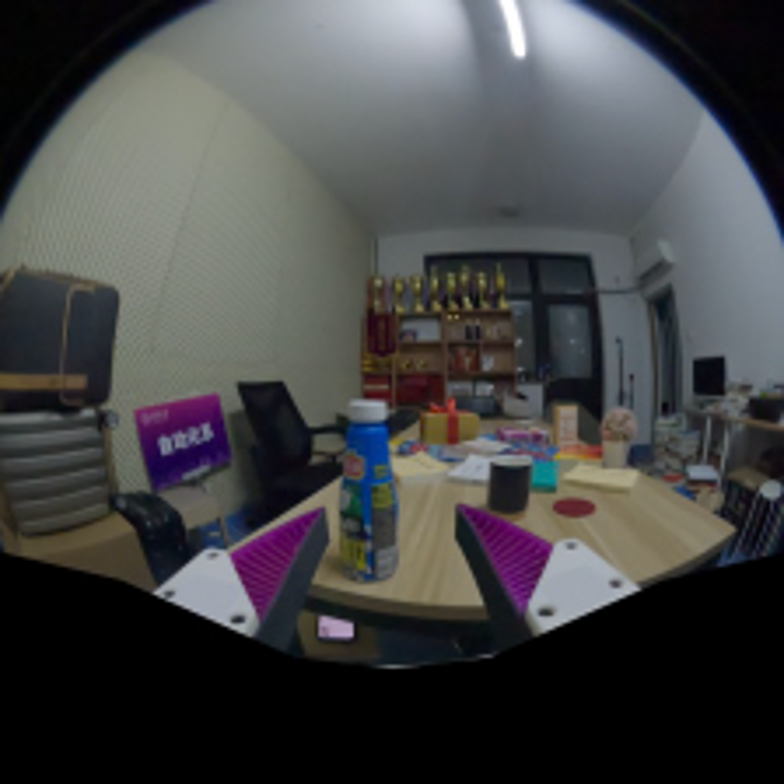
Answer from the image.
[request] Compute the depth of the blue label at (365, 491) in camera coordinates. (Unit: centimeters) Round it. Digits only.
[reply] 32
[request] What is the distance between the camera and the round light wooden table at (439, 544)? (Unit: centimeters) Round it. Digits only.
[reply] 42
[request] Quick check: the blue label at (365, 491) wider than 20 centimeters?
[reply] no
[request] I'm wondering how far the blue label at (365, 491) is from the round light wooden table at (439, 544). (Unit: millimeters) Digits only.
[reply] 181
